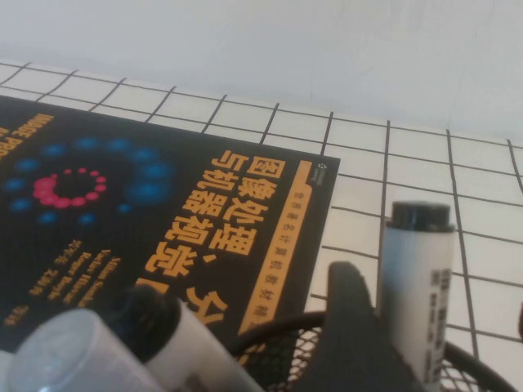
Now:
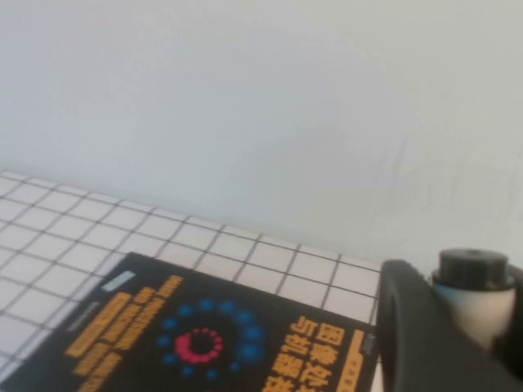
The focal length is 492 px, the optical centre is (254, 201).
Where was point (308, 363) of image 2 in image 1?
[235, 198]
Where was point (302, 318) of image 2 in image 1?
[227, 152]
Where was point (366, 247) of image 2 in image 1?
[311, 90]
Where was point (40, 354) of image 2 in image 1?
out of view
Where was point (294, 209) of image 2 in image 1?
[215, 43]
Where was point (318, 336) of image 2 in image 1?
[249, 170]
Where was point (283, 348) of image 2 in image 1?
[200, 184]
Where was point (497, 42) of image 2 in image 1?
out of view
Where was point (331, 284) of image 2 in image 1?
[267, 134]
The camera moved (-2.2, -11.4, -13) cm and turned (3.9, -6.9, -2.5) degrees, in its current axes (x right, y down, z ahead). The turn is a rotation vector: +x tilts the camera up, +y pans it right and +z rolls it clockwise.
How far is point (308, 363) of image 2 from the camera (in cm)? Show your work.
Match in image 1: (235, 198)
Lens distortion: small
Without the rotation = (235, 198) rotated by (-3.9, 6.9, 2.5) degrees = (294, 232)
Shift in y = 232 - 363 = -131 px
Pixels from centre = 232 - 201 = 31 px
Depth = (focal length · move down - pixels from centre · move ahead) / shift = (492 · (-11.4) - 31 · (-13)) / (-131) = (-5608.8 - (-403)) / (-131) = -5205.8 / (-131) = 39.7 cm
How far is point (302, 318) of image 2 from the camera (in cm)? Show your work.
Match in image 1: (227, 152)
Lens distortion: small
Without the rotation = (227, 152) rotated by (-3.9, 6.9, 2.5) degrees = (288, 186)
Shift in y = 186 - 318 = -132 px
Pixels from centre = 186 - 201 = -15 px
Depth = (focal length · move down - pixels from centre · move ahead) / shift = (492 · (-11.4) - (-15) · (-13)) / (-132) = (-5608.8 - 195) / (-132) = -5803.8 / (-132) = 44.0 cm
